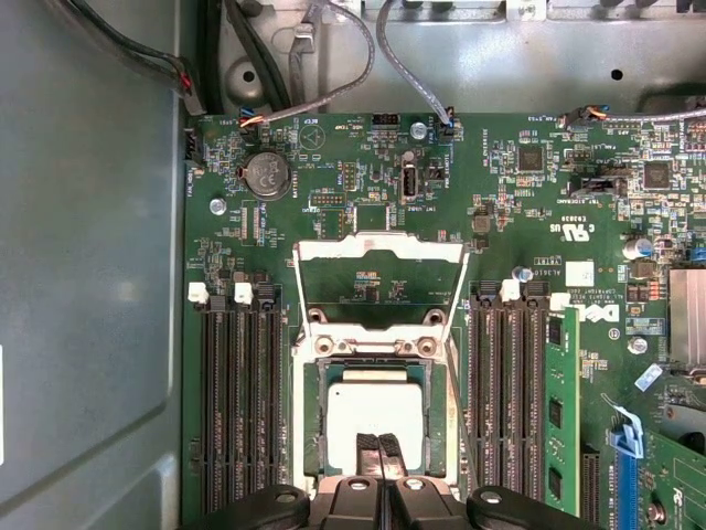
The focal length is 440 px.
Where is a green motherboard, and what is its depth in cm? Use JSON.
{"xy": [571, 223], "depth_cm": 20.1}
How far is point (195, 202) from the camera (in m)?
0.207
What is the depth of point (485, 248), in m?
0.202
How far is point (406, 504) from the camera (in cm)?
10.2
